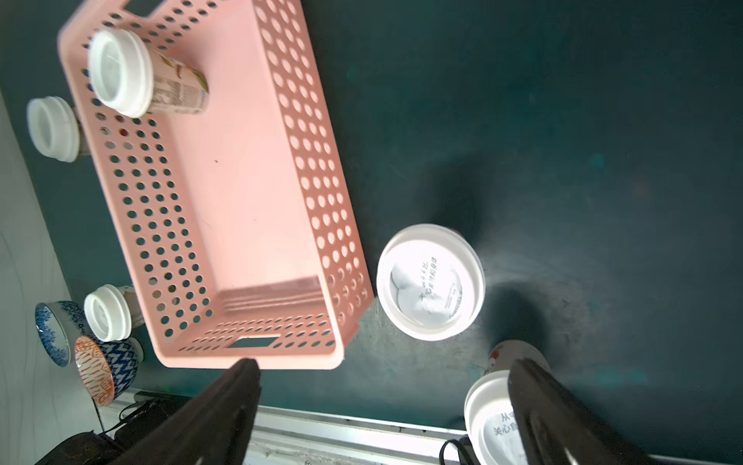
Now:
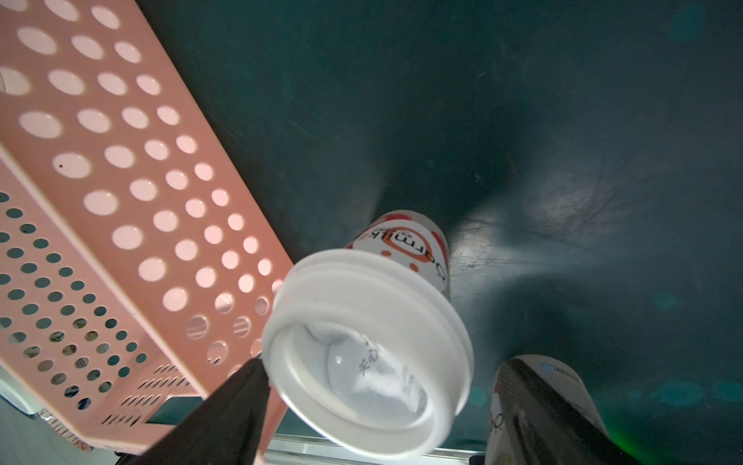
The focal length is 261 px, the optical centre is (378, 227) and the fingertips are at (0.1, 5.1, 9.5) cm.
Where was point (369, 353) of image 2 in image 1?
[426, 290]
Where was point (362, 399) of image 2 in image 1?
[418, 314]
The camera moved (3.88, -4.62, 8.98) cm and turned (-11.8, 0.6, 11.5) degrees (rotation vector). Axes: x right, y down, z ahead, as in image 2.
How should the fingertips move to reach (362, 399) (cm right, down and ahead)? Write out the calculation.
In image 1: (418, 314)
Lens distortion: small
Without the rotation = (418, 314) rotated by (11.8, -0.6, -11.5) degrees = (424, 249)
Shift in y = 249 - 399 = -150 px
Pixels from centre = 249 - 227 = 22 px
Depth = (focal length × move down - pixels from centre × move ahead) / shift = (261 × (-4.62) - 22 × 8.98) / (-150) = (-1205.82 - 197.56) / (-150) = -1403.38 / (-150) = 9.4 cm
Right of the camera ≈ -0.6 cm
Down from the camera ≈ 5.8 cm
Offset = (right, down, depth) - fingertips = (-0.6, 5.8, 9.4) - (0.1, 5.1, 9.5) = (-0.7, 0.7, -0.1) cm
Would closing now pinch that exact spot? yes
